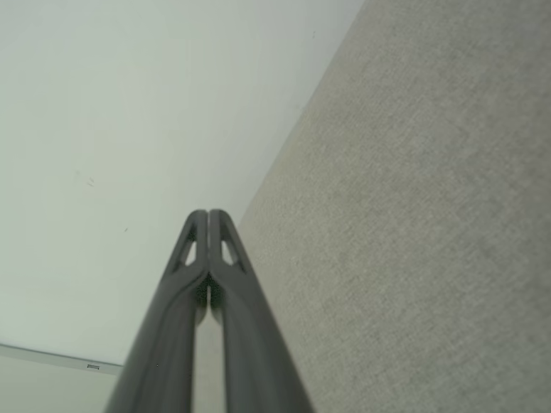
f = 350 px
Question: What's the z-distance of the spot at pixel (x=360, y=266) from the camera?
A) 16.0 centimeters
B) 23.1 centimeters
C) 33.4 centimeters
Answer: B

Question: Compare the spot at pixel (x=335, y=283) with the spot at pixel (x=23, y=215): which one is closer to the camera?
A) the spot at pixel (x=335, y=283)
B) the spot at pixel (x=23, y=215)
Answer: A

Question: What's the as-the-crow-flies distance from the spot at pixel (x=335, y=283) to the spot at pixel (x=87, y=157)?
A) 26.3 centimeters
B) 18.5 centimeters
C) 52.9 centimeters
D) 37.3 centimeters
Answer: C

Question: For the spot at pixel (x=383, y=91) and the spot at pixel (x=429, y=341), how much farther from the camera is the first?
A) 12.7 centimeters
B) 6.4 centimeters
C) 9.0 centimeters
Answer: C

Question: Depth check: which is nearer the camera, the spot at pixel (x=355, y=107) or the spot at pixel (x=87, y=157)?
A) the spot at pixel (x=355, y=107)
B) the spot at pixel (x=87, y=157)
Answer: A

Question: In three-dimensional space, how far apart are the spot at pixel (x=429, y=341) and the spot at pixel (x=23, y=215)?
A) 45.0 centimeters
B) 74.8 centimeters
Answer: B

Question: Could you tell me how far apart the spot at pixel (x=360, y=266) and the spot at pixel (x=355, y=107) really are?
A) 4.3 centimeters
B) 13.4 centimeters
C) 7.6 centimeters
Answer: B

